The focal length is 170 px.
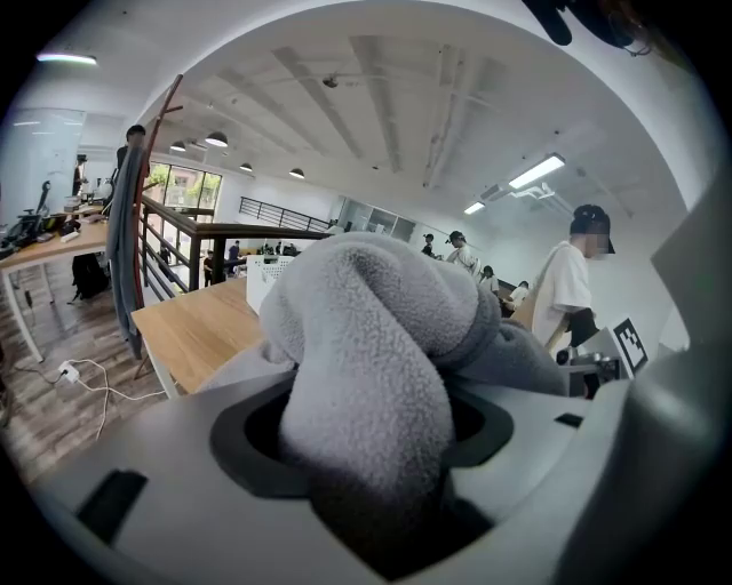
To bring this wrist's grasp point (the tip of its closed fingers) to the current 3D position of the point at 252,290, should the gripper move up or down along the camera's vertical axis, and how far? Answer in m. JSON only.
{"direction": "up", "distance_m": 0.045}

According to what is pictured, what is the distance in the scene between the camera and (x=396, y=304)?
0.09 metres

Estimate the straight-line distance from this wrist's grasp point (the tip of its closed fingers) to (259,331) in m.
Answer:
0.62

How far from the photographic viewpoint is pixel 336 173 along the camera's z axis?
5561 mm

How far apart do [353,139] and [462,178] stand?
3288 mm

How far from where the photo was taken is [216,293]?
2.155ft

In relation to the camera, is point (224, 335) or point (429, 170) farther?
point (429, 170)

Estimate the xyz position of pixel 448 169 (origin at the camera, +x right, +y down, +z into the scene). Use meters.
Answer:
(2.206, -3.139, 3.736)

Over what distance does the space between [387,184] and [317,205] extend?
8.943 feet

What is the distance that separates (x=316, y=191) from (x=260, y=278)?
6696 mm

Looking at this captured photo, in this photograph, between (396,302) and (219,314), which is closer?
(396,302)

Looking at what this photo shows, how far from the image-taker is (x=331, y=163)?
213.90 inches

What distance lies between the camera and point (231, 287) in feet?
2.44

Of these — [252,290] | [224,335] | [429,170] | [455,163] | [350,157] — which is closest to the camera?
[224,335]

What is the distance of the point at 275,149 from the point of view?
15.648 ft

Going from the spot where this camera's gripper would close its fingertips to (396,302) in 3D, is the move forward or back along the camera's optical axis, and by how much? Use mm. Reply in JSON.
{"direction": "back", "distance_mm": 21}

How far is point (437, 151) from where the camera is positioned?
2.92 metres

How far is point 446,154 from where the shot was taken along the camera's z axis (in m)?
3.00

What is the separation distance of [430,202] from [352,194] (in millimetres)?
2792

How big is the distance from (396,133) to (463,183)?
7.533 ft

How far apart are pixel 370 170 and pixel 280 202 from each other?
364.4cm

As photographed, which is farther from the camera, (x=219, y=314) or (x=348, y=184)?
(x=348, y=184)

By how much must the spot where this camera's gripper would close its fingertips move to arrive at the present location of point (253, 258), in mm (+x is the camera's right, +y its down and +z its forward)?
(-473, -179, 533)

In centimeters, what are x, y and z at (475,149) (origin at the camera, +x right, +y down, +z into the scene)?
(216.2, -274.8, 247.7)

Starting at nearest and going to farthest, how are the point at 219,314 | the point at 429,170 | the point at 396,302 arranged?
the point at 396,302 → the point at 219,314 → the point at 429,170

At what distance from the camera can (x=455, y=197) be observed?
16.715 ft

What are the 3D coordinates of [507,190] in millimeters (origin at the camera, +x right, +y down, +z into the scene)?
(2446, -1701, 2221)
